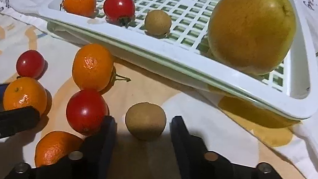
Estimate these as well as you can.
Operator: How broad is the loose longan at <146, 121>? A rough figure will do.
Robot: I'd say 28 millimeters.
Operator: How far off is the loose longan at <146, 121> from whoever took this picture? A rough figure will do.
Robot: I'd say 115 millimeters.
